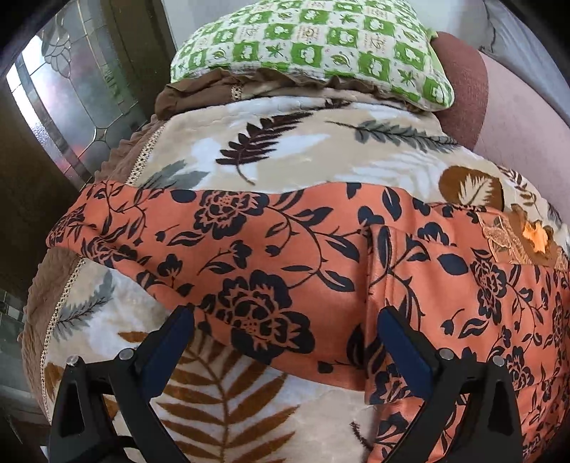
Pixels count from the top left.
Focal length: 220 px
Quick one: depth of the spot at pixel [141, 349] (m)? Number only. 0.067
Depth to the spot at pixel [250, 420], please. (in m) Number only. 0.115
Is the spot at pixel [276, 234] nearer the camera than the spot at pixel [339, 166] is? Yes
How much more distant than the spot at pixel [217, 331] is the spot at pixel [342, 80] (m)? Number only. 0.115
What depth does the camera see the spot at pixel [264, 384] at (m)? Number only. 0.130
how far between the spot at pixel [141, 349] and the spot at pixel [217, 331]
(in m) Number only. 0.063
